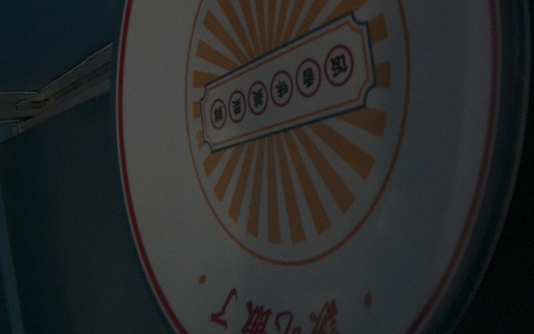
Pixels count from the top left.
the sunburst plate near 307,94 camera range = 0.13 metres
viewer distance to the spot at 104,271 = 0.33 metres
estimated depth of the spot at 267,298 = 0.15 metres
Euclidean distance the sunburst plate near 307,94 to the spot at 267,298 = 0.07 metres
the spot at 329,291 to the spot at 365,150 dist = 0.05 metres
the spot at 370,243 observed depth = 0.11 metres
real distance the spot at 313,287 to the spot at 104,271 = 0.24 metres
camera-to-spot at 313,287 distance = 0.13 metres
